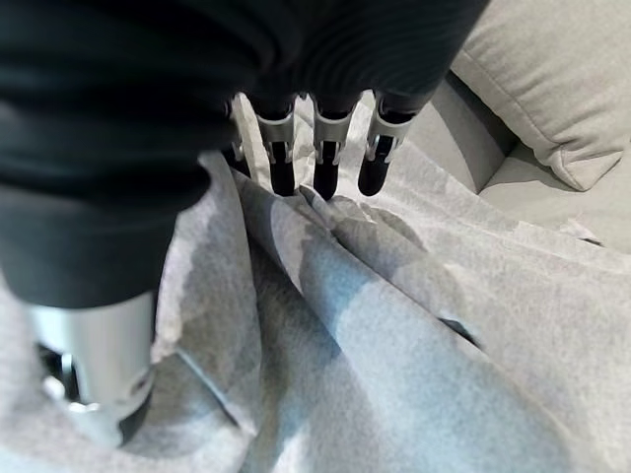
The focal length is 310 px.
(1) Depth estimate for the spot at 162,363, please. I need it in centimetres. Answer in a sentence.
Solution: The spot at 162,363 is at a depth of 9.9 centimetres.
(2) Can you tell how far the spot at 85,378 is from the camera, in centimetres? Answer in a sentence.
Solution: The distance from the camera to the spot at 85,378 is 6.4 centimetres.
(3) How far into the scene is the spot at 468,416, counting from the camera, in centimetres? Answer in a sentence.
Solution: The spot at 468,416 is at a depth of 9.4 centimetres.
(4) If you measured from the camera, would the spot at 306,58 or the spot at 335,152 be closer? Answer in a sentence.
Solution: When the spot at 306,58 and the spot at 335,152 are compared by distance to the camera, the closer is the spot at 306,58.
